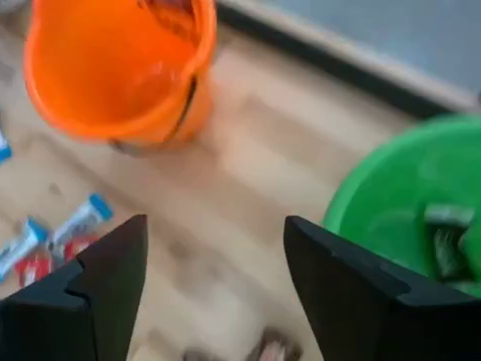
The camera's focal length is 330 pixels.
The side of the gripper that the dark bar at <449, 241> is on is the right.
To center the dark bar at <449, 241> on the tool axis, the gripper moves 20.3 cm to the right and 8.8 cm down.
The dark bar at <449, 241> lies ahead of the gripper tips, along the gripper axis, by 14.0 cm.
